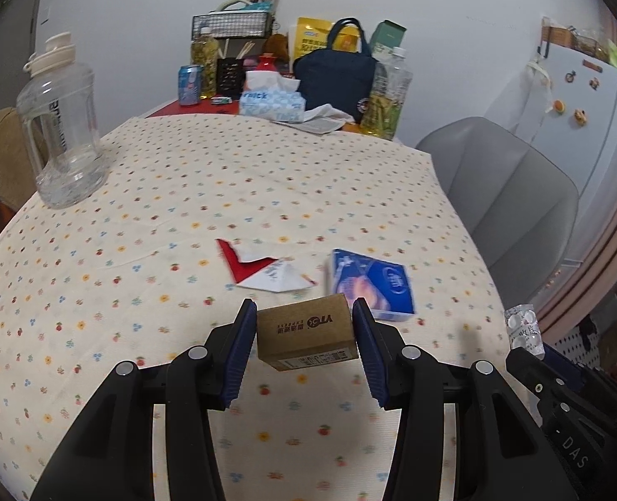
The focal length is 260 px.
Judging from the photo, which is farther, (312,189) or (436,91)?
(436,91)

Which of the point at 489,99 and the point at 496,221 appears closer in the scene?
the point at 496,221

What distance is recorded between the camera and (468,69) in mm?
694

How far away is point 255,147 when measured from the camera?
1.278 ft

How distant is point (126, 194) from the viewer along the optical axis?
252 millimetres

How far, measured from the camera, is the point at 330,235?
0.26 metres

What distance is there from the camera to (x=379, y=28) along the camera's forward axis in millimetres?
602

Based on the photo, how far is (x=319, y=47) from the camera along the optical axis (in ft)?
1.91

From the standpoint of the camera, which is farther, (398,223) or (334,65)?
(334,65)

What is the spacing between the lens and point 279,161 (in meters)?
0.36

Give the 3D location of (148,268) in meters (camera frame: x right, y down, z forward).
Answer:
(-0.139, 0.017, 0.192)

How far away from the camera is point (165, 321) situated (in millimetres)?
163

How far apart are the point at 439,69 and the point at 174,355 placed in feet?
3.75

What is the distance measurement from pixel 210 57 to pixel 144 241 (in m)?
0.65

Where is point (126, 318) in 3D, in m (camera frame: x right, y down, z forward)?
(-0.139, 0.054, 0.155)

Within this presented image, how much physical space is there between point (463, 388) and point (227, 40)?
93.5cm

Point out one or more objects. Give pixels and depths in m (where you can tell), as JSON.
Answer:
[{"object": "navy bag", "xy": [334, 84], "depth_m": 0.530}, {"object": "torn red-and-white wrapper", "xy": [262, 271], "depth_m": 0.203}, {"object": "clear water jug", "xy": [60, 130]}, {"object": "small brown cardboard box", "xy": [306, 334], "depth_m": 0.111}, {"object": "tissue box", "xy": [272, 103], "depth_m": 0.466}, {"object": "blue tissue packet", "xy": [372, 284], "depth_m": 0.197}]

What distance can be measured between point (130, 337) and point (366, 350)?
16.3 cm
